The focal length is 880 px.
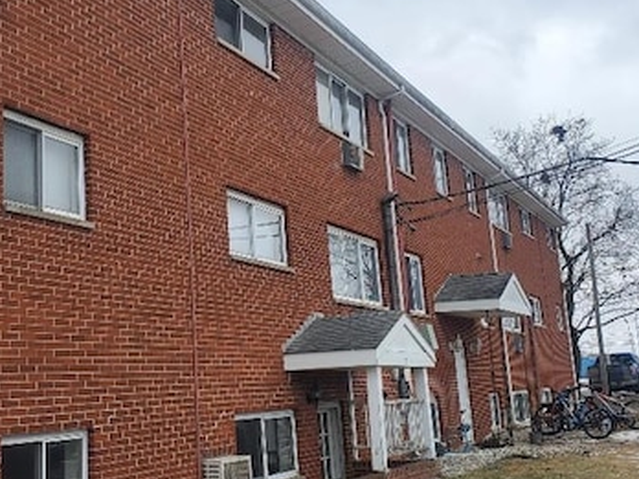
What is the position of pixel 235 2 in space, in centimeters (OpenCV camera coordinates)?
(-124, -352, 1283)

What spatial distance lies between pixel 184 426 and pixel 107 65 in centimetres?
413

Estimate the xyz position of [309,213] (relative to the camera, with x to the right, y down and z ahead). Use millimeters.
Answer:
(-171, -412, 14001)

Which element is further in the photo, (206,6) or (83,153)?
(206,6)

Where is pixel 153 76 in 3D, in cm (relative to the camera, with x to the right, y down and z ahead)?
(-198, -196, 1027)

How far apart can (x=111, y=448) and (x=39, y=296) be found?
1760 mm

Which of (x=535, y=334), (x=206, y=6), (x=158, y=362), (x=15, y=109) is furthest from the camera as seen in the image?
(x=535, y=334)

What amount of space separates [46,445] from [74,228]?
6.82 ft

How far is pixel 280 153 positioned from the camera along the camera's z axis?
13.3 meters

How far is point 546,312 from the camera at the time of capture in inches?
1226

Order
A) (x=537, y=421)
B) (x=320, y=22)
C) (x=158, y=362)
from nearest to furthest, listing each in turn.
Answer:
(x=158, y=362), (x=320, y=22), (x=537, y=421)

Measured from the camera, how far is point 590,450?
57.6 ft

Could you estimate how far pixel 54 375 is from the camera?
310 inches

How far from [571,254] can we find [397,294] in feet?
98.9

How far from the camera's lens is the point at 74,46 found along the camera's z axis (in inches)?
349

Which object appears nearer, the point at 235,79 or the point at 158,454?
the point at 158,454

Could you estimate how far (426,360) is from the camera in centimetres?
1377

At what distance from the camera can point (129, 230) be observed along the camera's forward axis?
9334 millimetres

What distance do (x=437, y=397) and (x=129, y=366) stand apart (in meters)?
10.8

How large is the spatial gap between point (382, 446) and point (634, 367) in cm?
3317

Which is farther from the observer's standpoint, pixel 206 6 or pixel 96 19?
pixel 206 6

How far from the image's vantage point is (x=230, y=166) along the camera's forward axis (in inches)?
464

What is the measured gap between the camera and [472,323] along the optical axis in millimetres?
21638
